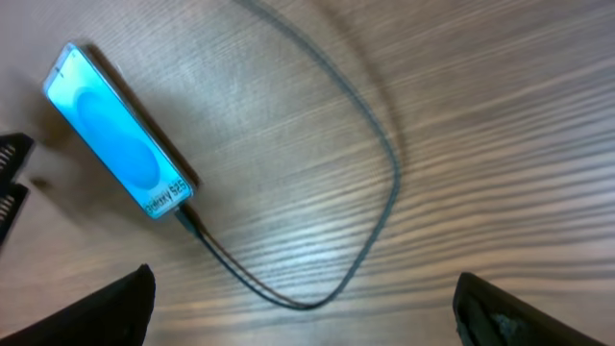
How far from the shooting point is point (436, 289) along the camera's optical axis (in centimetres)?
23.7

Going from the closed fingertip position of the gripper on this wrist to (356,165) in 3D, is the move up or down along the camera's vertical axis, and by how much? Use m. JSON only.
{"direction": "up", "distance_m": 0.039}

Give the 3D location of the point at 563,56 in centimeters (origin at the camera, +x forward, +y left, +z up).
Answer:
(15.7, -13.2, 5.9)

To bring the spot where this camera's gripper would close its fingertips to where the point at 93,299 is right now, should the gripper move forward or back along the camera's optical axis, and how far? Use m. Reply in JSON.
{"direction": "back", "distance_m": 0.024}

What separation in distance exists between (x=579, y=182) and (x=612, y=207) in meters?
0.024

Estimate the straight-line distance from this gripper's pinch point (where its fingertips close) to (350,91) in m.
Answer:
0.135

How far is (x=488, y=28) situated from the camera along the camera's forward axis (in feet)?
0.528

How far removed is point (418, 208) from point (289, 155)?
97mm

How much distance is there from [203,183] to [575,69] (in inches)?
9.97

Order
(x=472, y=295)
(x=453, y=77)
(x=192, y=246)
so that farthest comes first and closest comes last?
(x=192, y=246)
(x=453, y=77)
(x=472, y=295)

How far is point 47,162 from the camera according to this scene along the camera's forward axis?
1.017 ft

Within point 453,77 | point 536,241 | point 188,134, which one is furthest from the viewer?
point 188,134

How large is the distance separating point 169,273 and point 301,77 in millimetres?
252

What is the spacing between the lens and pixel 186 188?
257 mm

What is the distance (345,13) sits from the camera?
7.00 inches

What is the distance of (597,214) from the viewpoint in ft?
0.600

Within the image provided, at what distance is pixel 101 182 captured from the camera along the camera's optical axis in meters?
0.298

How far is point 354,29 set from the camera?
0.590ft

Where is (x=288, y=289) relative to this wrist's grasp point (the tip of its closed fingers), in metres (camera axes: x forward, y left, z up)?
(0.189, 0.014, -0.072)

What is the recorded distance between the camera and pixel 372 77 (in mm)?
188

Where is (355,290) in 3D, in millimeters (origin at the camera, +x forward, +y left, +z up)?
(261, -42, -99)

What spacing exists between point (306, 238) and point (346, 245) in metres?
0.033

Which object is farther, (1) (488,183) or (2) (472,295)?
(1) (488,183)

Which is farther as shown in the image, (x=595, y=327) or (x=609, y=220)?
(x=595, y=327)

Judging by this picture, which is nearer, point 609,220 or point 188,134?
point 609,220

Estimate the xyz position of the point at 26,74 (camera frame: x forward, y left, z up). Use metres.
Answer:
(0.270, 0.243, 0.086)
